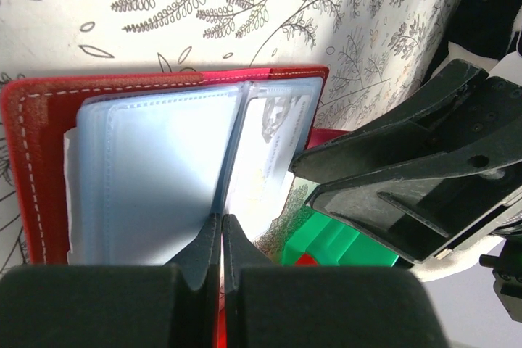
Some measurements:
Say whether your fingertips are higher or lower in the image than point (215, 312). The fingertips are higher in the image.
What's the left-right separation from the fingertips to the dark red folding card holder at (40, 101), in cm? Around 4.2 centimeters to the left.
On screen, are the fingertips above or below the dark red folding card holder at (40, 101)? In the picture, the fingertips are below the dark red folding card holder at (40, 101).
